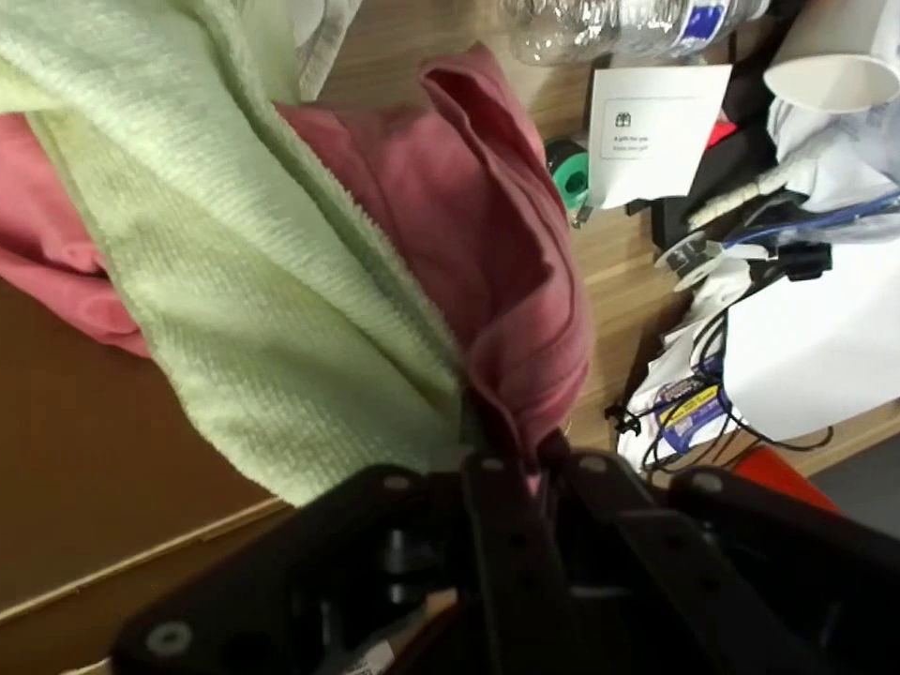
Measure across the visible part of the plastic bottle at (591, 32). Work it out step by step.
Physical size ~ 14.7 cm
Opposite edges: (510, 32), (729, 32)
Apparent size = 729 - 510 = 219 px
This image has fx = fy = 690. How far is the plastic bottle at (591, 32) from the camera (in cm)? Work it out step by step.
Distance = focal length * physical size / apparent size = 690 * 14.7 / 219 = 46.3 cm
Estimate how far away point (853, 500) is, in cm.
137.7
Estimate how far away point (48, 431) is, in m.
0.300
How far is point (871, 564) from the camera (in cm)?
9.9
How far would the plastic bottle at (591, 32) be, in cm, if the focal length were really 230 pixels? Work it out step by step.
Distance = focal length * physical size / apparent size = 230 * 14.7 / 219 = 15.4 cm
